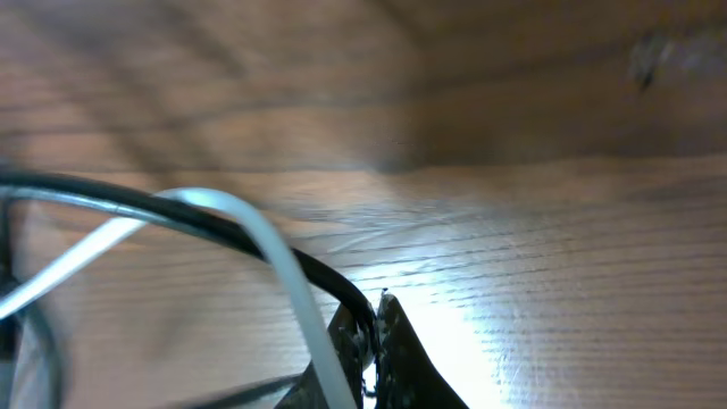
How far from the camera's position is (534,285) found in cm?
13.3

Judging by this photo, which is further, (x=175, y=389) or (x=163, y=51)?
(x=175, y=389)

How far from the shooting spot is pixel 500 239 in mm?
133

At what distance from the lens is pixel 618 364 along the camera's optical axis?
131mm

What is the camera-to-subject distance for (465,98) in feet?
0.414

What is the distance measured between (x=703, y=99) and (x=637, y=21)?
3.1cm

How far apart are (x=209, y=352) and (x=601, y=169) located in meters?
0.179

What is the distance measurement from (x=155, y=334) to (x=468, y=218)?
15.8cm

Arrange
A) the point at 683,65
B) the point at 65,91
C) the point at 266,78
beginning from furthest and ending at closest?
the point at 65,91, the point at 266,78, the point at 683,65

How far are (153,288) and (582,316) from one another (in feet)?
0.599

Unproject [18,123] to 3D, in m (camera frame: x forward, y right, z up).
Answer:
(0.173, -0.162, 0.038)

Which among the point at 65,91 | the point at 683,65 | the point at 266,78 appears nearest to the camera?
the point at 683,65

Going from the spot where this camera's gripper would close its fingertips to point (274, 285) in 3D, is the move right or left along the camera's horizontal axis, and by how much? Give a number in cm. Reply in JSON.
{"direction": "left", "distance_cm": 3.6}

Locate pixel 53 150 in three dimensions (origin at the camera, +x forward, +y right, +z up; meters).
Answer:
(0.172, -0.144, 0.025)

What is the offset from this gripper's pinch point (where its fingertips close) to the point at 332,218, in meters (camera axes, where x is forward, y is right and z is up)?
(0.051, -0.011, 0.029)

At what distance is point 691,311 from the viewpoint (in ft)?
0.402

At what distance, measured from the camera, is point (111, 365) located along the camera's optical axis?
0.190 m

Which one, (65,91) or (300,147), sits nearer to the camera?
(300,147)

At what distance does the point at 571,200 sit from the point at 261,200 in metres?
0.116

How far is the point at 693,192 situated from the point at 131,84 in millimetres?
212

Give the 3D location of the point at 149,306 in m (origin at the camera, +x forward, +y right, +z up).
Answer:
(0.176, -0.101, -0.050)

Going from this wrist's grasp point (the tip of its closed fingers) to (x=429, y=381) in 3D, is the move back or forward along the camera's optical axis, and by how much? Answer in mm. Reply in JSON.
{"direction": "back", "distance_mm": 39}

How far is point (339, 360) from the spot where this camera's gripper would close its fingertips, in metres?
0.026

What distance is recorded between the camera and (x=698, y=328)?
12.3 centimetres

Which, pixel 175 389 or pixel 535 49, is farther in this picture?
pixel 175 389

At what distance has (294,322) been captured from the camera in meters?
0.159

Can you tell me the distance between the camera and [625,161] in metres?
0.119
